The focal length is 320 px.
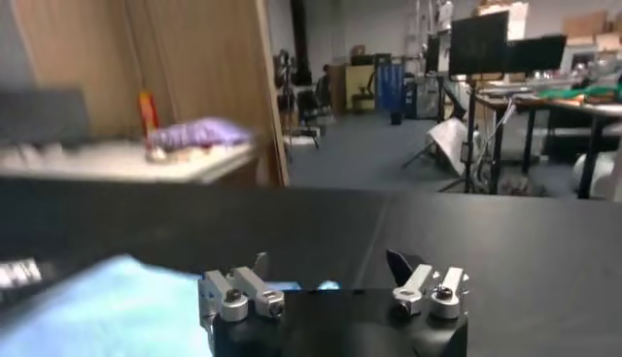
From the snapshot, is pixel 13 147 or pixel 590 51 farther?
pixel 590 51

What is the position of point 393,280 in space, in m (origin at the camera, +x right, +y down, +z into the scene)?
(0.086, 0.103, 0.340)

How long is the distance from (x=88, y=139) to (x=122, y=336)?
141.3 cm

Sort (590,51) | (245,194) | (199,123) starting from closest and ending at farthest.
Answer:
1. (245,194)
2. (199,123)
3. (590,51)

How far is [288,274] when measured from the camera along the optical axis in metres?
0.372

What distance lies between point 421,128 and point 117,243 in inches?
200.89

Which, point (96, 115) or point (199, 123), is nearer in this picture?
point (199, 123)

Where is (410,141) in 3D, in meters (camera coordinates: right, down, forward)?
(1.341, -0.588, 4.380)

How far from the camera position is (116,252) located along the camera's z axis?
0.452 metres

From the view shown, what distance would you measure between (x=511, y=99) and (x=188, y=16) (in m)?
1.794

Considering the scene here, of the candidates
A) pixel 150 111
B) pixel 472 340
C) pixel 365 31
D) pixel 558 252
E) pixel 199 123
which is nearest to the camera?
pixel 472 340

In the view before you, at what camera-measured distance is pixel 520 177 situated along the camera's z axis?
2.698 meters

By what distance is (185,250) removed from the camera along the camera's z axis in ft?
1.457

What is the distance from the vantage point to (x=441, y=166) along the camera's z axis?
322.6 centimetres

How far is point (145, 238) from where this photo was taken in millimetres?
490

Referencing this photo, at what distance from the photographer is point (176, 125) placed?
5.085 ft

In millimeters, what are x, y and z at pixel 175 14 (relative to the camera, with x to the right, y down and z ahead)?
(-599, -742, 1383)

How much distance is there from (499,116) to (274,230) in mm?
1919

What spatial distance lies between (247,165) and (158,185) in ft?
1.818

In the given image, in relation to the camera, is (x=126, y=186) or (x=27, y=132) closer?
(x=126, y=186)

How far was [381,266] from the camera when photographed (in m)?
0.367

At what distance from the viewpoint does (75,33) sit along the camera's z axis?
161.6 cm

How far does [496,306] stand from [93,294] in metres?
0.397
